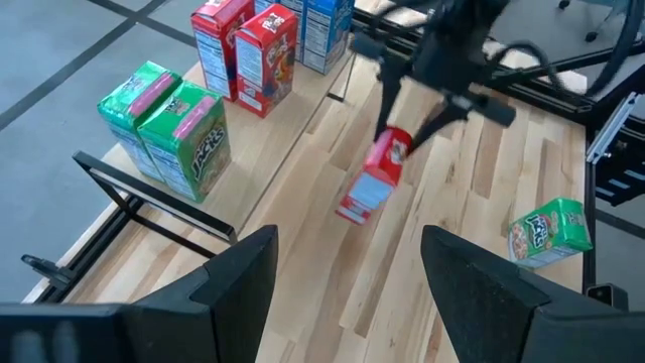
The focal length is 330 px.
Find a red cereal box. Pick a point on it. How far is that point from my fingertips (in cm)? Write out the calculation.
Where the fingertips would meet: at (354, 241), depth ≈ 11.0 cm
Red cereal box: at (375, 183), depth ≈ 35.2 cm
Forward = object depth - fingertip depth = 35.2 - 11.0 = 24.2 cm
Right of the fingertips ≈ 4.5 cm
Down from the fingertips ≈ -2.0 cm
Distance = √(forward² + right² + down²) = √(24.2² + 4.5² + (-2.0)²) = 24.7 cm
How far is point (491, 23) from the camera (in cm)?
30.1
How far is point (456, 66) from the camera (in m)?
0.297
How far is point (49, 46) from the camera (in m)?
1.745
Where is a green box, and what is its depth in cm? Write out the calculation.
Pixel: (549, 233)
Edge pixels: (509, 247), (585, 219)
Apparent span = √((585 - 509)² + (247 - 219)²) = 81 px
Physical span ≈ 12.5 cm
Depth = focal length × physical span / apparent span = 330 × 12.5 / 81 = 50.9 cm
